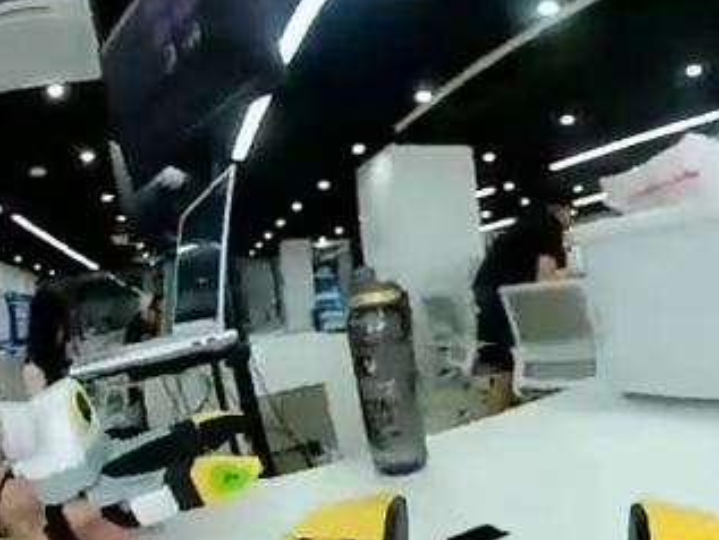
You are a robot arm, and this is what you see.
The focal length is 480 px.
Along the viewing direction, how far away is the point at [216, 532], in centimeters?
43.7 centimeters.
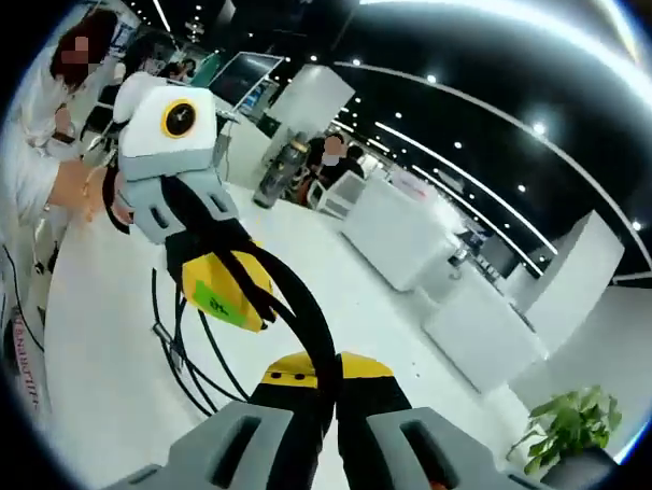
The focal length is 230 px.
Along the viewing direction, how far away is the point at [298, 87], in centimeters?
400.4 centimeters.
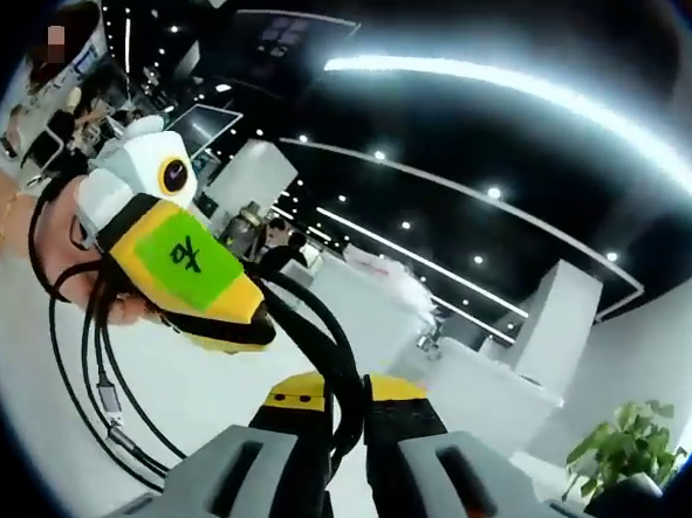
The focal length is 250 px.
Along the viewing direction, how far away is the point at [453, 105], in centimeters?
199.4 centimeters.
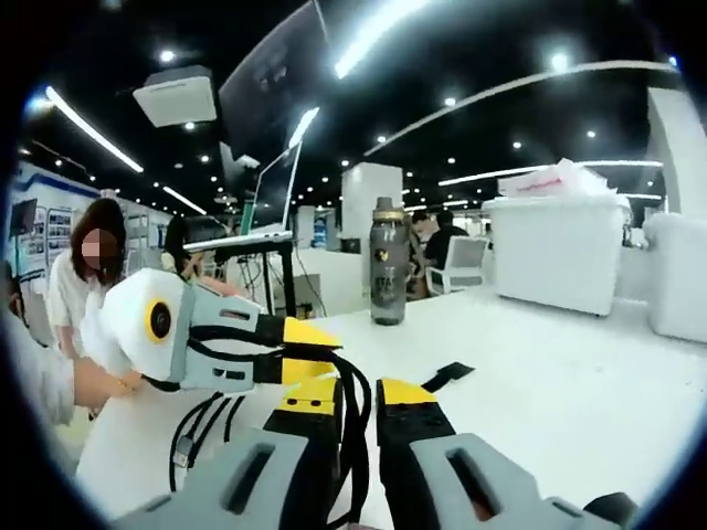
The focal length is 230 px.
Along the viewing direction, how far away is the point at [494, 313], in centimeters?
48.2 centimeters.
